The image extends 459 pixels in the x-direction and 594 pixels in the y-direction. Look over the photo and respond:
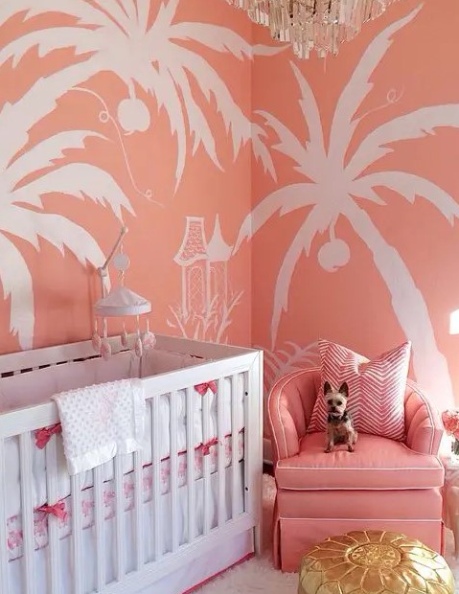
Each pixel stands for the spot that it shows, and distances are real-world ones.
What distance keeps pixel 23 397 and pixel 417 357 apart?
1748 millimetres

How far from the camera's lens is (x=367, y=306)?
3.05 meters

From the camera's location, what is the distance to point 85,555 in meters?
1.88

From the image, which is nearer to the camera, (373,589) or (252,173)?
(373,589)

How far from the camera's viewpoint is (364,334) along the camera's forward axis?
3.08 meters

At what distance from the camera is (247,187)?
3.43m

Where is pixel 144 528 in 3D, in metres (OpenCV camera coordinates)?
(-0.28, 0.76, 2.04)

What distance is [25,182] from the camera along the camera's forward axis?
7.95 feet

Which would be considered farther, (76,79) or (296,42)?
(76,79)

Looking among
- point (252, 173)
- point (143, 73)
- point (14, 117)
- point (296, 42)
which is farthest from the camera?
point (252, 173)

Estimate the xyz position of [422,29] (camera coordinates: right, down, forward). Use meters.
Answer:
(0.86, -1.19, 2.74)

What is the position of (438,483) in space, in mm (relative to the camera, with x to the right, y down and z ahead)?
(760, 678, 2244)

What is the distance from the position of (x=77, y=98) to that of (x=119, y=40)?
35 cm

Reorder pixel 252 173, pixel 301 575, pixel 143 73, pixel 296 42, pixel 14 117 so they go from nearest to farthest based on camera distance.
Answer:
pixel 296 42
pixel 301 575
pixel 14 117
pixel 143 73
pixel 252 173

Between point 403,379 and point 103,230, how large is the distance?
144 cm

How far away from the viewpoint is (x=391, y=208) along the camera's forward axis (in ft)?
9.61

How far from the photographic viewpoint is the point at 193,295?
3.13m

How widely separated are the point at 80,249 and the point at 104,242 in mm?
130

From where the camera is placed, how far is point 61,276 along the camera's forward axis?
2.58m

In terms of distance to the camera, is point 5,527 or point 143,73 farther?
point 143,73

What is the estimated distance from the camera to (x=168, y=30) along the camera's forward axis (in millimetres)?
2892

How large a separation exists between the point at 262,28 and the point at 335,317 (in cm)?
159

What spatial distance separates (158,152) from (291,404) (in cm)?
131
